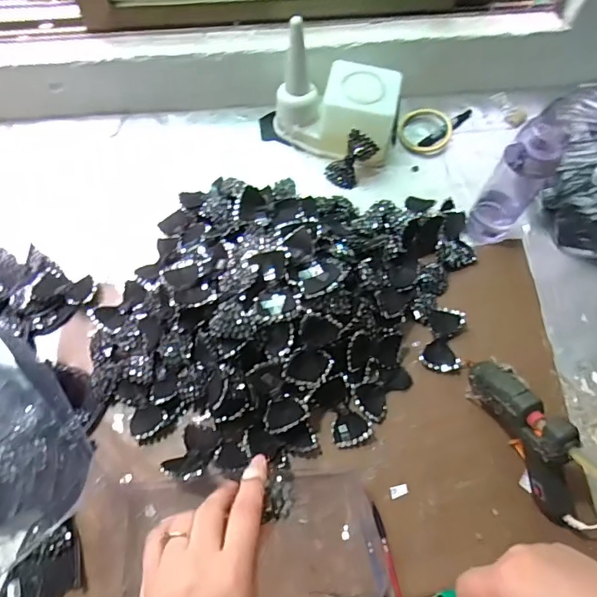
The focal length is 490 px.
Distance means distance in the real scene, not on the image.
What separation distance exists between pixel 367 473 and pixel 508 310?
0.33 metres

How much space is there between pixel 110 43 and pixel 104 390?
0.55 m

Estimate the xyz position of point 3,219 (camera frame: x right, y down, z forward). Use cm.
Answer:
(-45.6, -12.2, 76.3)

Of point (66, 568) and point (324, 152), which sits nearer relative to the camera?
point (66, 568)

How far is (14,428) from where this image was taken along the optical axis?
1.978 ft

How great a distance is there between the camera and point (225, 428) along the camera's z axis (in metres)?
0.66

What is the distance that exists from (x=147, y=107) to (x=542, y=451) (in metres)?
0.82

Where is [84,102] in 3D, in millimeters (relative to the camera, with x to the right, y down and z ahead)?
(-370, -338, 851)

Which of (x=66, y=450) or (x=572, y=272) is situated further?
(x=572, y=272)

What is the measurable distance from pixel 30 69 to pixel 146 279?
0.40 meters

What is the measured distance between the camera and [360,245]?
66.5 centimetres

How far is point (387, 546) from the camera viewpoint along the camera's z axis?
610 millimetres

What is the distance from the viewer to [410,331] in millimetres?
719

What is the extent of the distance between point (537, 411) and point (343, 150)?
1.624 feet

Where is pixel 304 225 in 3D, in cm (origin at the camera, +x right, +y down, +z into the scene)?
(0.7, -9.2, 62.5)

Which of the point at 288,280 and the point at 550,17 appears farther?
the point at 550,17

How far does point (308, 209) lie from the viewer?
72.3 cm

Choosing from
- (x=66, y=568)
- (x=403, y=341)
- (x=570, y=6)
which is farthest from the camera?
(x=570, y=6)

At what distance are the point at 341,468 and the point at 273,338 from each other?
195 mm

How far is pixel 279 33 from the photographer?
0.80 m

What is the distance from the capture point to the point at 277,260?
61.2cm

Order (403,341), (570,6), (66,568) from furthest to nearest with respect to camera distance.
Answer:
(570,6), (403,341), (66,568)

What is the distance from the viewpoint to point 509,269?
0.78m
